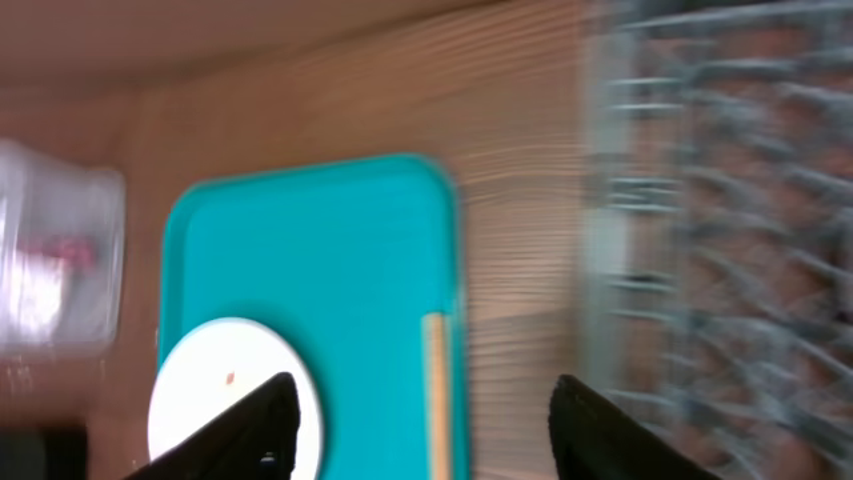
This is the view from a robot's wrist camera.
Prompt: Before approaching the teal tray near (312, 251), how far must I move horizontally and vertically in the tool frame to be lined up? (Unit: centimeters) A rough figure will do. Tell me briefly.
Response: Shift 10 centimeters to the left and 10 centimeters down.

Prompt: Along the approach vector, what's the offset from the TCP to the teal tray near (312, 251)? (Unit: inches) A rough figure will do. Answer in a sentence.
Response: The approach depth from the fingertips to the teal tray near (312, 251) is about 11 inches.

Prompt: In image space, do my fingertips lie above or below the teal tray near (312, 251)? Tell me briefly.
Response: The fingertips appear below the teal tray near (312, 251) in the photo.

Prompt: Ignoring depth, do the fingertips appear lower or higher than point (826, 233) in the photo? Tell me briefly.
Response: The fingertips are lower in the photo.

